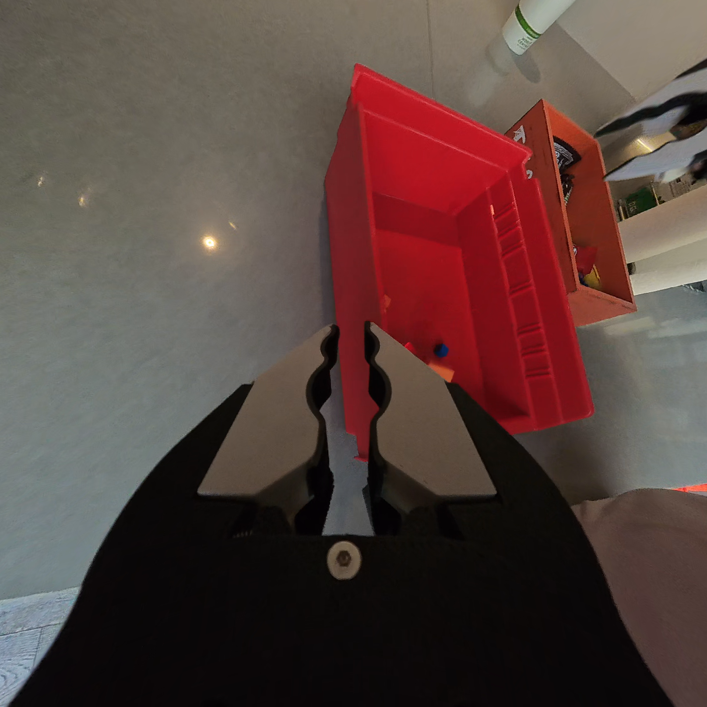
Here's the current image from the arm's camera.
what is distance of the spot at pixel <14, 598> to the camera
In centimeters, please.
16.4cm

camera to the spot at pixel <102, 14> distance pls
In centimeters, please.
24.9cm

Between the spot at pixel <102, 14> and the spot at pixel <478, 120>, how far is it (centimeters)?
48.1cm

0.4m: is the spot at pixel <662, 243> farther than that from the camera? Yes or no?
yes

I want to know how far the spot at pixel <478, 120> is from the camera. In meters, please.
0.479m

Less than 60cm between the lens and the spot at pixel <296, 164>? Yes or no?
yes

